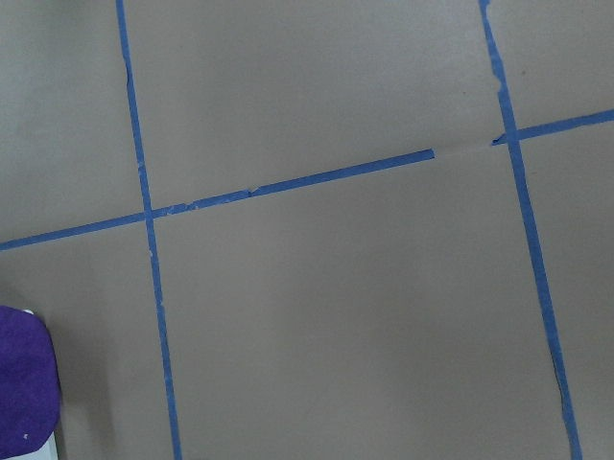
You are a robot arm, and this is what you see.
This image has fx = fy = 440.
Prompt: The spot at pixel column 35, row 430 is how far from the camera, in millimeters? A rough figure will do.
Response: 497

Prompt: Please determine how far apart the spot at pixel column 520, row 259 and the spot at pixel column 396, row 286 are. (in millimeters) A rough figure will do.
Response: 115

Prompt: Which object lies further away from the lens, the spot at pixel column 90, row 98 or the spot at pixel column 460, row 161?
Response: spot at pixel column 90, row 98

